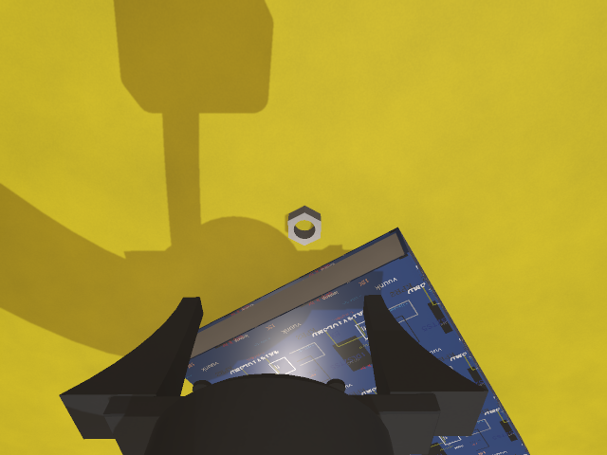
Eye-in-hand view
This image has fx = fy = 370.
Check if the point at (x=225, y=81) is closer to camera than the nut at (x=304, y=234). yes
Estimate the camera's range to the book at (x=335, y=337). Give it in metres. roughly 0.195 metres
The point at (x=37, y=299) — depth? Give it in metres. roughly 0.217 metres
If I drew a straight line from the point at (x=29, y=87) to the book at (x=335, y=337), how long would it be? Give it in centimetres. roughly 18.2 centimetres
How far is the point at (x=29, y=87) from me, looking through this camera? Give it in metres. roughly 0.161 metres
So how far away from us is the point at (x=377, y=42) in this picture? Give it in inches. roughly 5.9 inches
